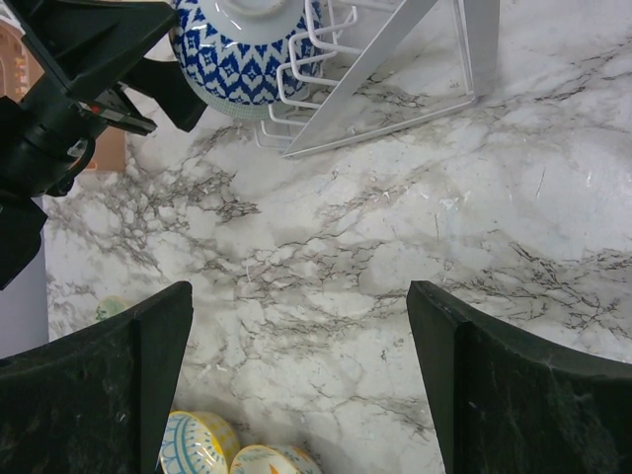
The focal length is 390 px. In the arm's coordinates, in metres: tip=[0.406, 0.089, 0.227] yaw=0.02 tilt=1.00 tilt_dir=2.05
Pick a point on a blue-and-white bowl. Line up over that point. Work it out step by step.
Blue-and-white bowl: at (231, 43)
Where the gripper would land: (448, 253)
Error right in the picture ≈ -0.097 m
Error up in the picture ≈ 0.140 m
Picture right, in the arm's axes = (cos(yaw), sin(yaw)) = (cos(0.02), sin(0.02)) = (1.000, 0.020)
Picture up, in the arm's axes = (-sin(yaw), cos(yaw)) = (-0.020, 1.000)
Move = error right · picture right + error up · picture up = -0.097 · (1.000, 0.020) + 0.140 · (-0.020, 1.000) = (-0.100, 0.138) m
New position = tip + move = (0.406, 0.089) + (-0.100, 0.138) = (0.306, 0.227) m
Length of the move = √((-0.100)² + 0.138²) = 0.170 m
Lined up before the move (within 0.02 m)? 0.170 ≥ 0.02, so no
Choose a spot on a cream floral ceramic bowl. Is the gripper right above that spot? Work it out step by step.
Cream floral ceramic bowl: at (255, 459)
Where the gripper would land: (448, 253)
Error right in the picture ≈ -0.198 m
Error up in the picture ≈ -0.231 m
Picture right, in the arm's axes = (cos(yaw), sin(yaw)) = (cos(0.02), sin(0.02)) = (1.000, 0.020)
Picture up, in the arm's axes = (-sin(yaw), cos(yaw)) = (-0.020, 1.000)
Move = error right · picture right + error up · picture up = -0.198 · (1.000, 0.020) + (-0.231) · (-0.020, 1.000) = (-0.193, -0.235) m
New position = tip + move = (0.406, 0.089) + (-0.193, -0.235) = (0.213, -0.146) m
Length of the move = √((-0.193)² + (-0.235)²) = 0.304 m
Lined up (within 0.02 m)? 0.304 ≥ 0.02, so no
